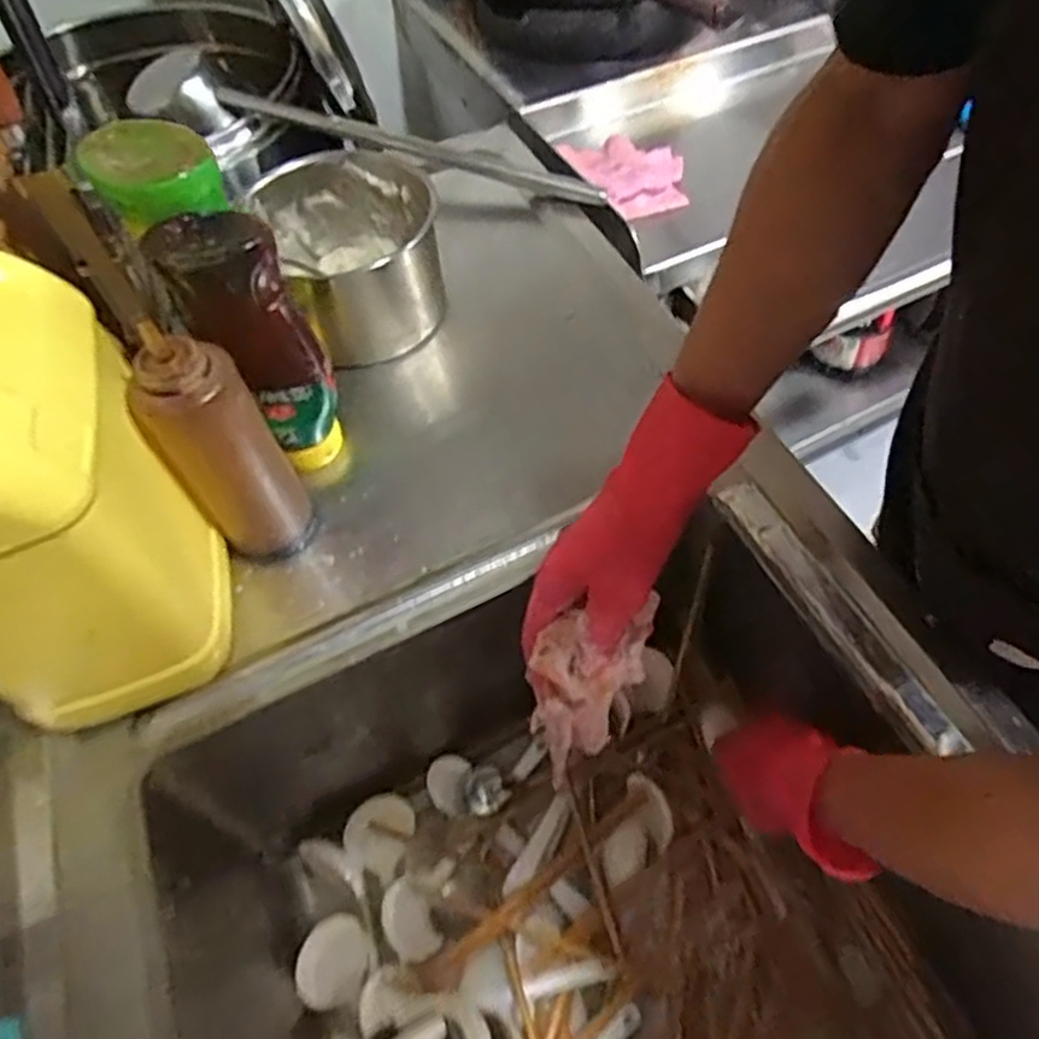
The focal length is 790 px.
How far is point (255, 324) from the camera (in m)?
0.547
